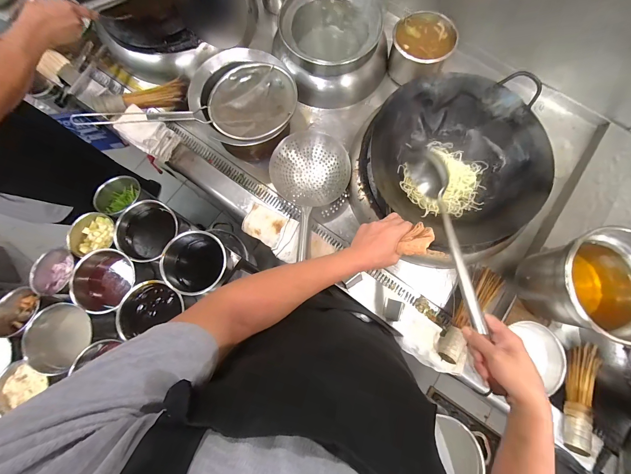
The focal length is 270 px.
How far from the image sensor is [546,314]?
0.681 m

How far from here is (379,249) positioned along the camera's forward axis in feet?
1.661

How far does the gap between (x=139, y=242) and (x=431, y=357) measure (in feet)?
2.741

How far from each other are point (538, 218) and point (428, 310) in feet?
1.555

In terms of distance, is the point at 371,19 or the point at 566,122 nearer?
the point at 371,19

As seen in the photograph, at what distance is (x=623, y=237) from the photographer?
0.601 meters

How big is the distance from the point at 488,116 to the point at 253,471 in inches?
35.02

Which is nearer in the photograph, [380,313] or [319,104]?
[380,313]

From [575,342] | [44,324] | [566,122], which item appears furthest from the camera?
[566,122]

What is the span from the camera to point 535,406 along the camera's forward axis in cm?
36.9

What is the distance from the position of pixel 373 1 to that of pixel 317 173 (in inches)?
20.05

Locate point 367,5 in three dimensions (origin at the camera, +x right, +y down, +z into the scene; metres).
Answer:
(0.152, -0.682, 0.799)

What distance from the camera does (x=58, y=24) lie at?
0.542m

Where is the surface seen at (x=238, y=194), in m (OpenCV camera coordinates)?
(-0.229, -0.127, 0.811)

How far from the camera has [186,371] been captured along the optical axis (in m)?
0.227

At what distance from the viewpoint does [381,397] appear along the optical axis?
0.877 feet

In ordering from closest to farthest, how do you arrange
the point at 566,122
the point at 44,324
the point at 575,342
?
1. the point at 44,324
2. the point at 575,342
3. the point at 566,122

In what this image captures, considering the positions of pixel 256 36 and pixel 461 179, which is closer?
pixel 461 179

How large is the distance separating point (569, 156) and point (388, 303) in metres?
0.795

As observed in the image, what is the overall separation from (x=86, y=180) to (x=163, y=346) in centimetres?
113.6

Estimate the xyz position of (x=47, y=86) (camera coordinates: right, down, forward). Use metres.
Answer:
(-1.107, -0.624, 1.123)

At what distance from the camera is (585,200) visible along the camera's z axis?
2.589 feet

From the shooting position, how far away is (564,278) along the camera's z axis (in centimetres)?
56.6
